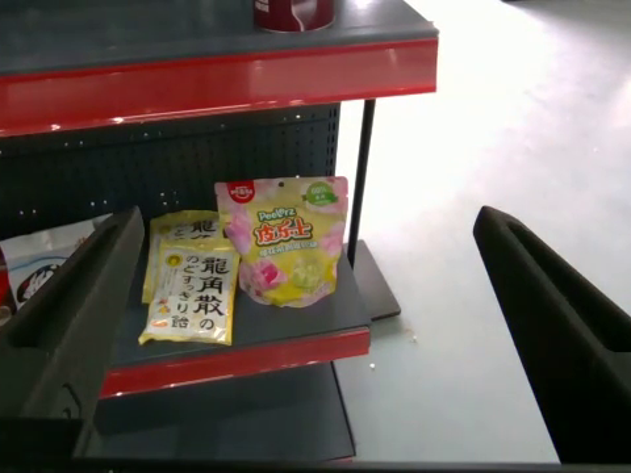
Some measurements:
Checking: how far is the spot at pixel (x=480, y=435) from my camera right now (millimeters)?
The depth of the spot at pixel (x=480, y=435) is 1078 millimeters.

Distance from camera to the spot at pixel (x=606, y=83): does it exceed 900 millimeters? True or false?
true

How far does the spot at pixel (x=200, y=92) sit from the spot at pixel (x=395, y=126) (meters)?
From the spot at pixel (x=395, y=126) to the spot at pixel (x=200, y=92) it is 1.717 meters.

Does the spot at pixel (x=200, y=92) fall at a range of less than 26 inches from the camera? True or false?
true

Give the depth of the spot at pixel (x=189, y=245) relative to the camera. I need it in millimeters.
The distance from the camera to the spot at pixel (x=189, y=245) is 718 millimeters.

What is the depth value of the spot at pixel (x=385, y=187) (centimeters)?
The camera is separated from the spot at pixel (x=385, y=187) by 167.3 centimeters.

